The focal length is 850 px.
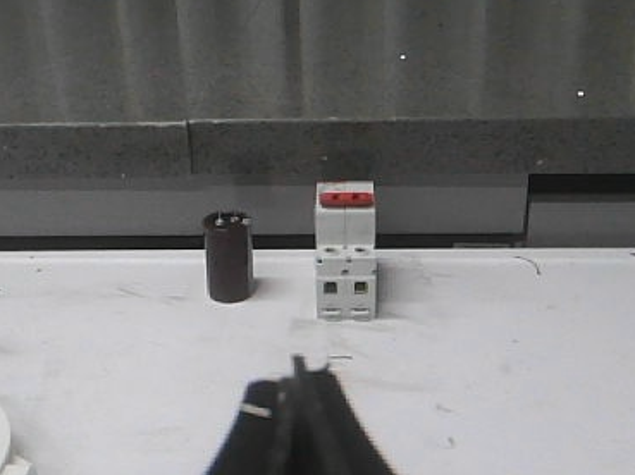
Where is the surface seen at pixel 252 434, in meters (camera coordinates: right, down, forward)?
(-0.007, 0.022, 0.095)

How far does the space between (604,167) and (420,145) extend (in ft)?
0.388

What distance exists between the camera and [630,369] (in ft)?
1.522

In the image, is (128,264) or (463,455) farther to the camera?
(128,264)

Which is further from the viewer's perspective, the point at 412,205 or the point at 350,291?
the point at 412,205

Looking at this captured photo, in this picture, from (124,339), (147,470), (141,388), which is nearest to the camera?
(147,470)

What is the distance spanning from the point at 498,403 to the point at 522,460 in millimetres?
43

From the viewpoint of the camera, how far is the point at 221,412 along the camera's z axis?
0.433m

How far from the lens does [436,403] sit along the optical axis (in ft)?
1.437

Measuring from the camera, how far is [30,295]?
54.5 cm

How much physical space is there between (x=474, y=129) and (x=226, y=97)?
0.591 feet

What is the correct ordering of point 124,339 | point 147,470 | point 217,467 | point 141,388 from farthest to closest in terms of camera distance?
point 124,339, point 141,388, point 147,470, point 217,467

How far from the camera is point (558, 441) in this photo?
16.15 inches

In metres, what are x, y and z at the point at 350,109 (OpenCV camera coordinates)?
(0.022, -0.086, 0.569)

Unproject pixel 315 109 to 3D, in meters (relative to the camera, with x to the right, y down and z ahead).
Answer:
(-0.001, -0.087, 0.571)

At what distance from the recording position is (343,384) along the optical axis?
17.82 inches

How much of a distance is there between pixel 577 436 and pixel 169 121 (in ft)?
1.032

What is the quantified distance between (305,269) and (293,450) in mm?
478

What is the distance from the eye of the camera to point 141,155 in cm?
56.4

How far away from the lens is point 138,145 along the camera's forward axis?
56.1 cm

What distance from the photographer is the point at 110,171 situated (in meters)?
0.570

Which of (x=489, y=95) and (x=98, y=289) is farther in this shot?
(x=489, y=95)

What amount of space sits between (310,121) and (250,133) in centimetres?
4.1
